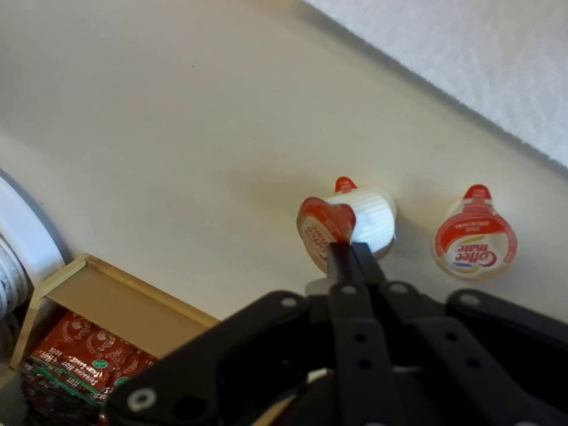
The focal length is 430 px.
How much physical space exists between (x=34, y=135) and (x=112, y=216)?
0.082m

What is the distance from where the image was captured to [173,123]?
264mm

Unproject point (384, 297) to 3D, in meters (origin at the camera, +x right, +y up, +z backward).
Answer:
(0.029, -0.024, -0.125)

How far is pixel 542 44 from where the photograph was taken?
0.572ft

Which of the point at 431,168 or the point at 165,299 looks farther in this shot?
the point at 165,299

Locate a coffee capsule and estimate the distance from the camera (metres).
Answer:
[374,218], 0.192 metres

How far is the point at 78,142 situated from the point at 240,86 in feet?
0.454

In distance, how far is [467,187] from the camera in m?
0.214

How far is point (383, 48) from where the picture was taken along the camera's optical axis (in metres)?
0.185

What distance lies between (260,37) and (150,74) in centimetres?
7.5

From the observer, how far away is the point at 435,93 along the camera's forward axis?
0.658 ft

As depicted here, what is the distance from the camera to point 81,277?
1.107 ft

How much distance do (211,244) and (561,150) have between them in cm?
20.6

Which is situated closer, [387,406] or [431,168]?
[387,406]

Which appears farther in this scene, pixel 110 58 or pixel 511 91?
pixel 110 58

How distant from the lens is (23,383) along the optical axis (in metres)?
0.329

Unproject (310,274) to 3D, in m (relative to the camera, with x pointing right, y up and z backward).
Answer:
(0.017, -0.039, -0.275)

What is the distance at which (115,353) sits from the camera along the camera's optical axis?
29.8 centimetres
